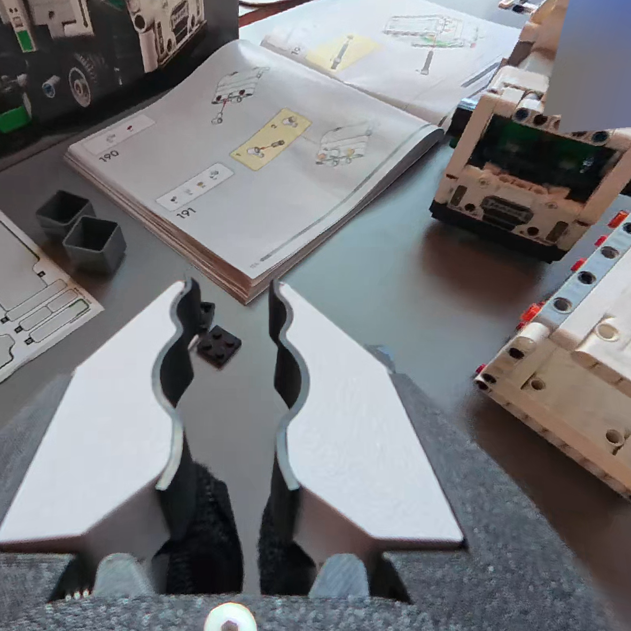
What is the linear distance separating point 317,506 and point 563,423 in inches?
6.19

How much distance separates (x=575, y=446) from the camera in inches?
7.41

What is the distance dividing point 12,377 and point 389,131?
26.6cm

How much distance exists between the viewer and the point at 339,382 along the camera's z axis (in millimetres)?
96

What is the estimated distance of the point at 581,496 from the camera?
0.629 feet

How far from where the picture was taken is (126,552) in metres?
0.060

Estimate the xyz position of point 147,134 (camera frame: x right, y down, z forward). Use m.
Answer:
(-0.120, -0.126, 0.290)

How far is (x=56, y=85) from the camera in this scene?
26.1 centimetres

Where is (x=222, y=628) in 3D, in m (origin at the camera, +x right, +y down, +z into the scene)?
(-0.011, 0.037, 0.048)

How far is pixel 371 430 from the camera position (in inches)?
3.32

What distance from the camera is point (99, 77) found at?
0.928 feet

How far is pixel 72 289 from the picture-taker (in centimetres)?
21.4

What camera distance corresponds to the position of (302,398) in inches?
3.55

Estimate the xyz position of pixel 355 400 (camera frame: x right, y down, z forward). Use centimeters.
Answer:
(0.7, 1.8, 9.1)
